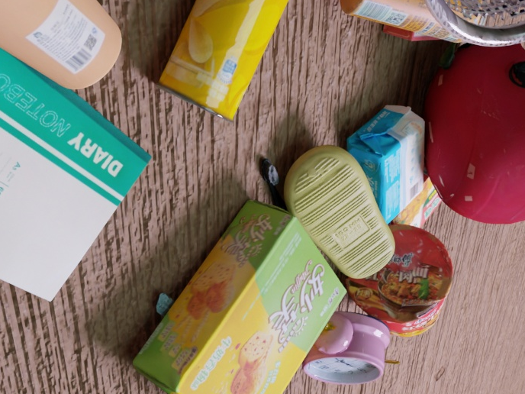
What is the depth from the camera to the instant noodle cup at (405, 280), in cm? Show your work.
Opposite edges: (434, 236), (368, 315)
True span across the view ≈ 13.9 cm
Span in pixels = √((434 - 368)² + (315 - 236)²) = 103 px
Focal length ≈ 700 px
Depth = focal length · true span / span in pixels = 700 · 13.9 / 103 = 94.5 cm
